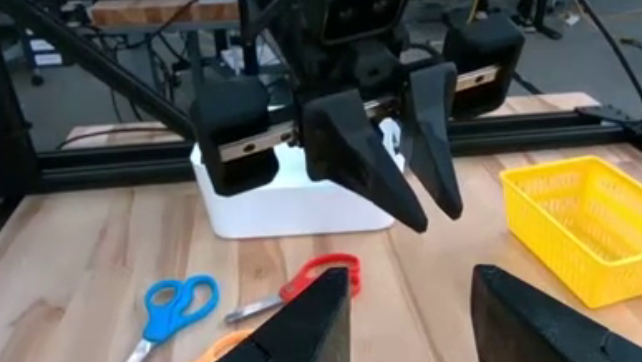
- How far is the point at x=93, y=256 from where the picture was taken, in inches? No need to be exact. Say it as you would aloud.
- twenty inches
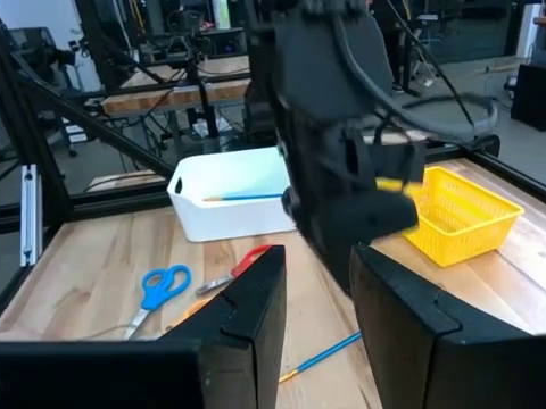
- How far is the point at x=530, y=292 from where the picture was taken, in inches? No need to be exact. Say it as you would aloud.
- fifteen inches
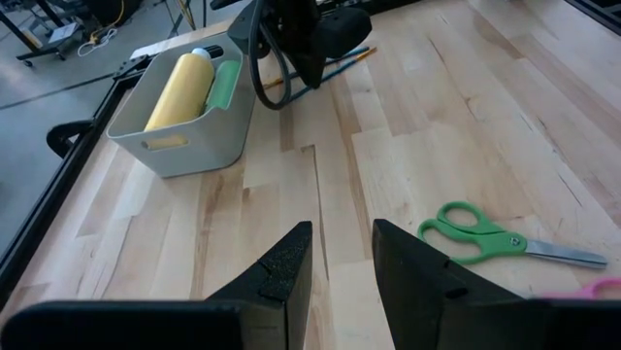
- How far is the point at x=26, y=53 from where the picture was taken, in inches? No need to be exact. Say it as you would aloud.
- one hundred fifty-seven inches
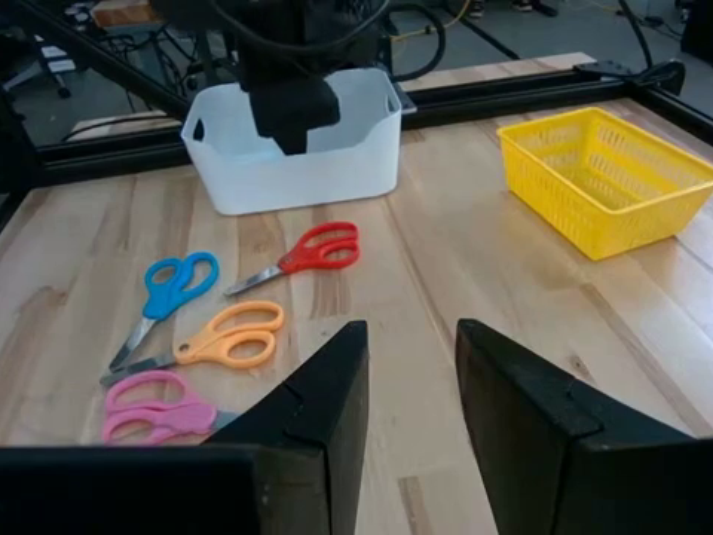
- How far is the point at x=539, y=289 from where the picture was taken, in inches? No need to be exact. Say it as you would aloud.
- fourteen inches
